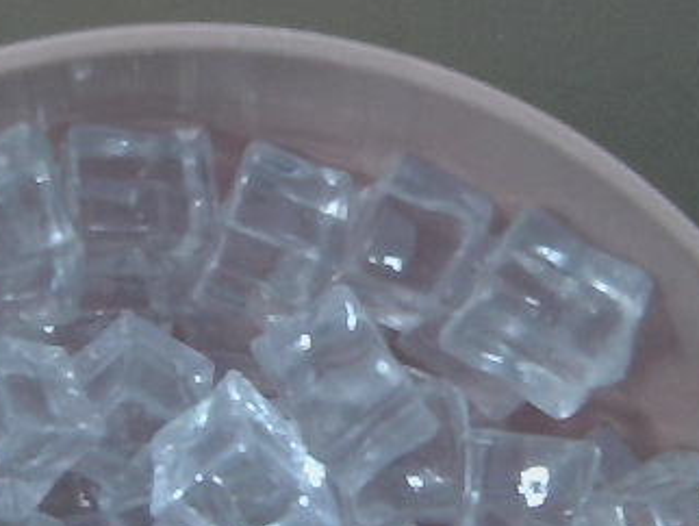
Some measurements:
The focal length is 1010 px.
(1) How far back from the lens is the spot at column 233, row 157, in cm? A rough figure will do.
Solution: 17 cm.
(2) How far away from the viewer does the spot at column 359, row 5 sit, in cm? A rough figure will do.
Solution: 24 cm.
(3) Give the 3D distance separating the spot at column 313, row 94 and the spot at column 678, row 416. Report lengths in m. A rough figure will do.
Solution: 0.08 m.
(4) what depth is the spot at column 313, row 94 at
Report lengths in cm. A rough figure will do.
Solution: 15 cm.
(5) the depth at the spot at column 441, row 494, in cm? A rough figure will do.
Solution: 18 cm.
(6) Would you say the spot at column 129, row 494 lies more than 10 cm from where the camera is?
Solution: Yep.
